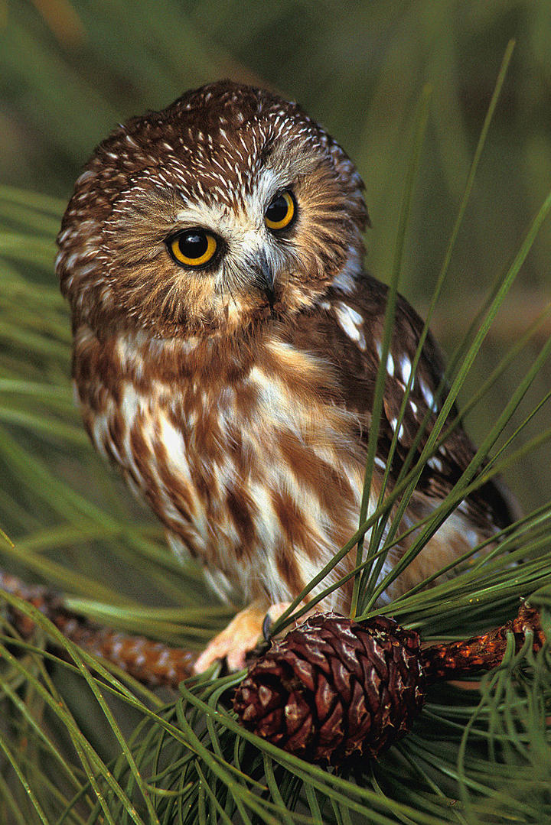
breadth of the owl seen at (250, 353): 9.4 centimeters.
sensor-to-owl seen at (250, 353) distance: 29.3 centimeters.
